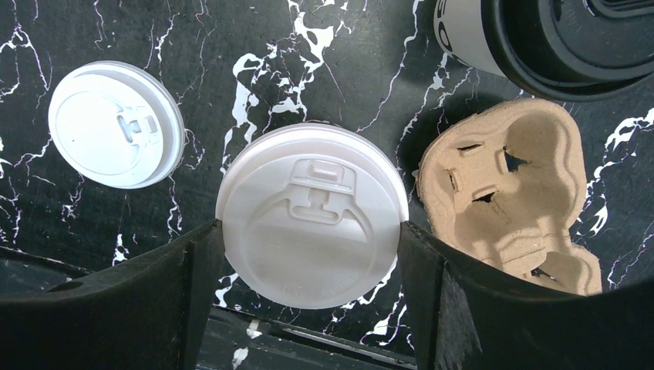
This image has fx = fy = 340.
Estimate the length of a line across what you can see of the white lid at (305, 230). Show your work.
Real size: about 8.6 cm
Edge pixels: (283, 304), (337, 128)
Apparent size = sqrt((337 - 283)^2 + (304 - 128)^2) = 184 px
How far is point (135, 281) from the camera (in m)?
0.079
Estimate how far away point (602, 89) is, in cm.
13.7
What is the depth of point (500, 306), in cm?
6.3
